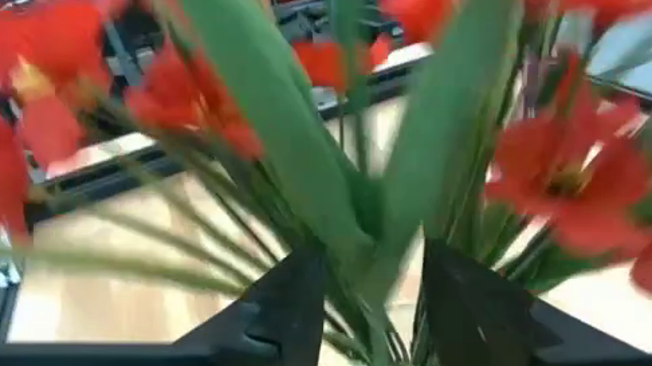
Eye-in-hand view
<question>What depth would a depth sensor at the camera report for the surface at x=502, y=355?
A) 3.1cm
B) 6.5cm
C) 1.5cm
D) 0.7cm</question>
<answer>B)</answer>
<question>Give me the depth of the surface at x=50, y=224.
A) 52.7cm
B) 29.2cm
C) 16.2cm
D) 95.1cm</question>
<answer>A)</answer>
<question>What's the distance from my viewpoint to the surface at x=428, y=254?
A) 6.1cm
B) 15.3cm
C) 24.3cm
D) 9.6cm</question>
<answer>D)</answer>
